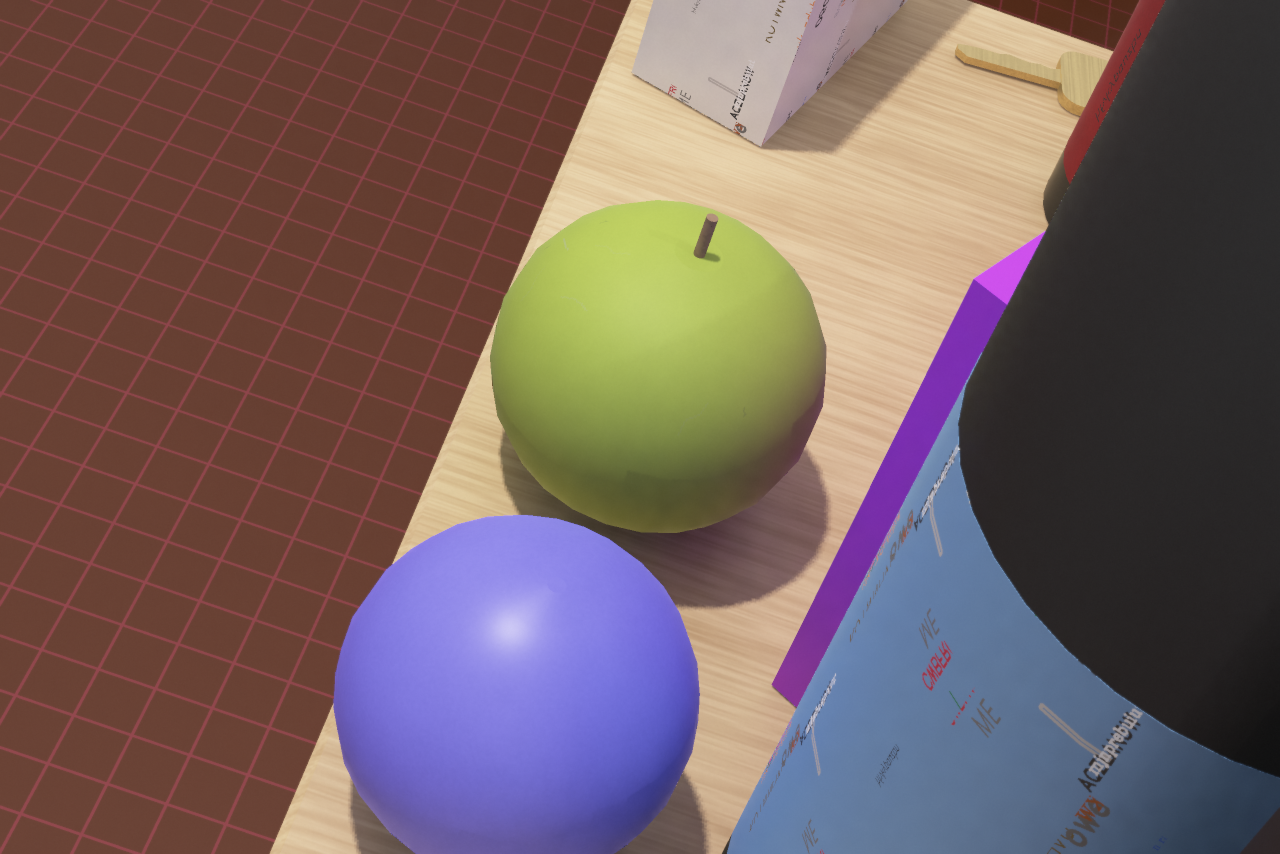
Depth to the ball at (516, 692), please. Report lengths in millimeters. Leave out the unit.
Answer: 346
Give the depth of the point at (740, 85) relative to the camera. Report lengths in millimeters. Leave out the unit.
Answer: 555
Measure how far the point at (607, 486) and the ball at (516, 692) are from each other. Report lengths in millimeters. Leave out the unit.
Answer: 85
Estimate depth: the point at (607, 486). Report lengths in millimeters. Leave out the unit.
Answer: 423
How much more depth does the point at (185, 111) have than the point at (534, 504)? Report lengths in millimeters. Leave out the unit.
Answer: 1498
